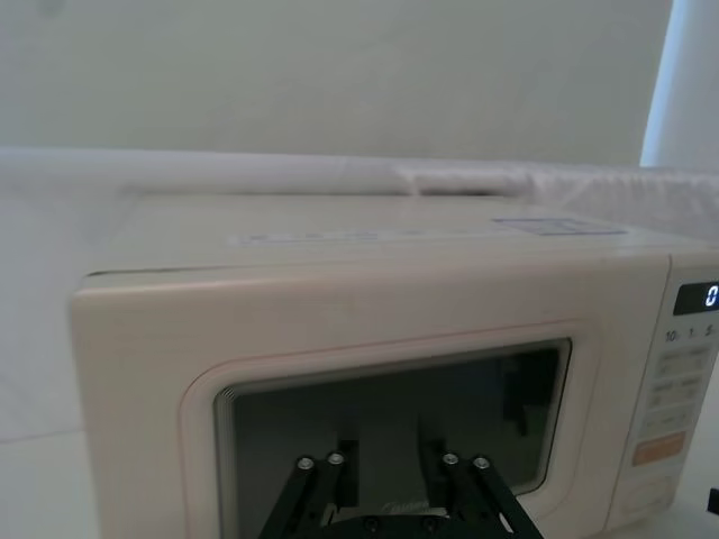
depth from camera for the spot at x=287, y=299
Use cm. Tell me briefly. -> 20.4 centimetres or so.
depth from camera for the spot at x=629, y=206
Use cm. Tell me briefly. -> 70.5 centimetres or so.
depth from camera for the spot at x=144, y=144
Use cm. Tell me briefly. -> 51.9 centimetres or so.
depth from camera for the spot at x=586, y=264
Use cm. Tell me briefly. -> 27.6 centimetres or so.
